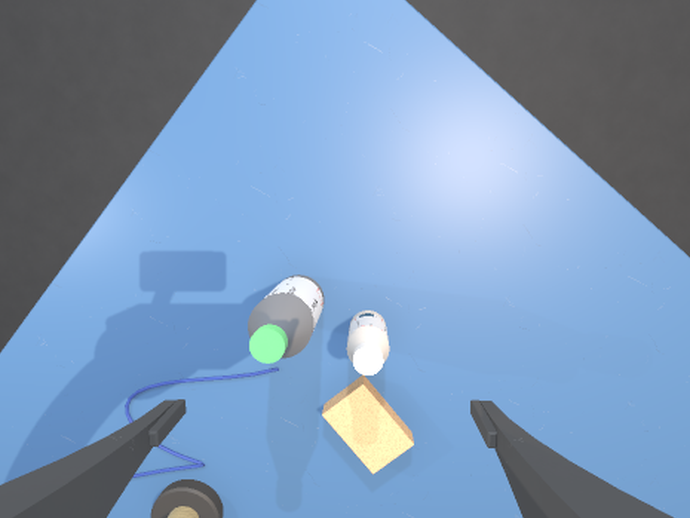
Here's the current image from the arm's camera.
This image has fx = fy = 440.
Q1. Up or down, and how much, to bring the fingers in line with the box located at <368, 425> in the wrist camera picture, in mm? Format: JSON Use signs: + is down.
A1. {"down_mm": 214}

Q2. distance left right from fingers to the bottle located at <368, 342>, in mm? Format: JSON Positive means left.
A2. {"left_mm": -16}

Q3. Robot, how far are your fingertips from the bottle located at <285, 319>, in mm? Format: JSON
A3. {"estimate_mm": 273}

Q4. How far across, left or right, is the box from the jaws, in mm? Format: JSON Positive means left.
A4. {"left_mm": -17}

